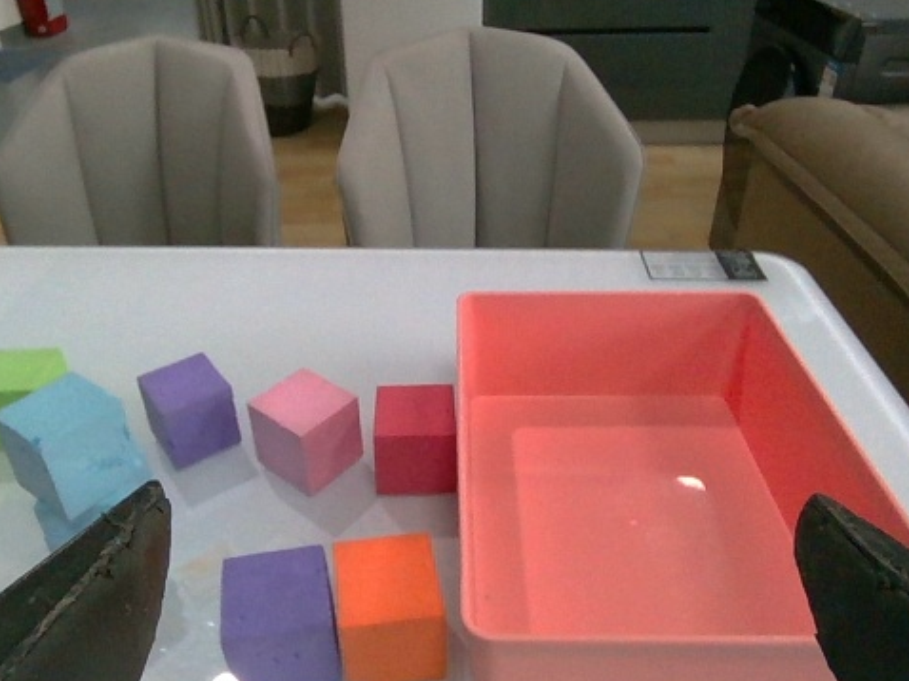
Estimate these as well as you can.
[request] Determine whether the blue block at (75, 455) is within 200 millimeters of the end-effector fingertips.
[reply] no
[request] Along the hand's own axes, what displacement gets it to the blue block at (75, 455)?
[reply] left 227 millimeters, down 228 millimeters, forward 299 millimeters
